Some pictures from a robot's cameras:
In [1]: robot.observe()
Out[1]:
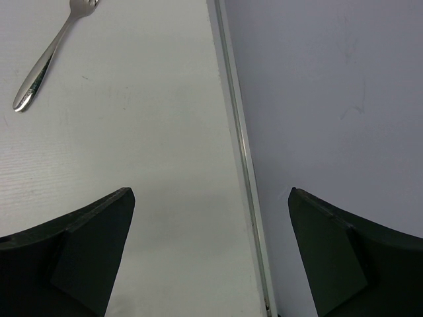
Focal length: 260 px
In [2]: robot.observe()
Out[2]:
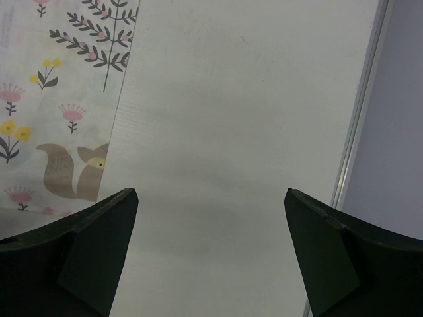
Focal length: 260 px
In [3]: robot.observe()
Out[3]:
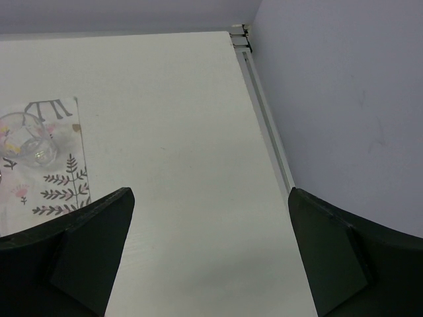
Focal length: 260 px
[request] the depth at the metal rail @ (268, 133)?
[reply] Judging by eye, the metal rail @ (268, 133) is 0.488 meters from the camera.
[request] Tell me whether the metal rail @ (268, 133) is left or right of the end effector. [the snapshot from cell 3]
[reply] With the gripper as reference, the metal rail @ (268, 133) sits to the right.
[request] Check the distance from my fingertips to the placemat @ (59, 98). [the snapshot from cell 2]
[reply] The straight-line distance between the gripper tips and the placemat @ (59, 98) is 0.199 meters.
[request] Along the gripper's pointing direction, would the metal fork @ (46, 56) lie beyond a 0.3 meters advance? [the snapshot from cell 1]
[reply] Nope.
